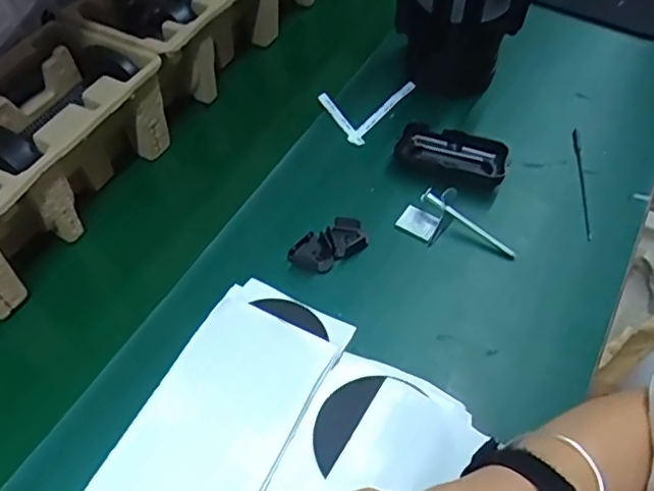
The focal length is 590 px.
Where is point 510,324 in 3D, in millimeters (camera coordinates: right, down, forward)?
(154, 66, 493)

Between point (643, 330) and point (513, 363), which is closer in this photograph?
point (513, 363)

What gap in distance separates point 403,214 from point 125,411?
307mm

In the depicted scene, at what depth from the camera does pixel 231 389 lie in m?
0.44

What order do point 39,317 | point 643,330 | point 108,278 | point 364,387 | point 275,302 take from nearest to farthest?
point 364,387 → point 275,302 → point 39,317 → point 108,278 → point 643,330

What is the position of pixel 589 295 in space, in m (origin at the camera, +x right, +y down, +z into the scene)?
(0.227, 0.044, 0.509)

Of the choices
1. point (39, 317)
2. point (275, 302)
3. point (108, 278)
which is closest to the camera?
point (275, 302)

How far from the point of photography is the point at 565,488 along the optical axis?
30.3 centimetres

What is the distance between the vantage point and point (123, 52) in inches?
22.98

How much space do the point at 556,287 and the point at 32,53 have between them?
1.809 ft

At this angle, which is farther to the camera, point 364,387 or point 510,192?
point 510,192

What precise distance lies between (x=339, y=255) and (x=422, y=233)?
3.28 inches

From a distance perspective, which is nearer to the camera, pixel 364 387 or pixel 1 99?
pixel 364 387

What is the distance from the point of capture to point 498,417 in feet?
1.60

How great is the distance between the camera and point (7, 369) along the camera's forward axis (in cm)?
55.2

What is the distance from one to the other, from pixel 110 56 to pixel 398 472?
473 millimetres

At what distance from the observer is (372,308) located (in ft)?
1.70

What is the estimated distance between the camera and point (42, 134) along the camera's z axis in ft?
1.66

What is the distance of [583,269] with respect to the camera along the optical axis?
52.7cm

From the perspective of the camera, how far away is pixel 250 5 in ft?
2.30

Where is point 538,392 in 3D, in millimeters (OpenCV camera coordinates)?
(171, 119, 477)

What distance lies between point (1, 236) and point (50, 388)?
0.16 m

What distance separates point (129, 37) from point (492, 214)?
1.300ft
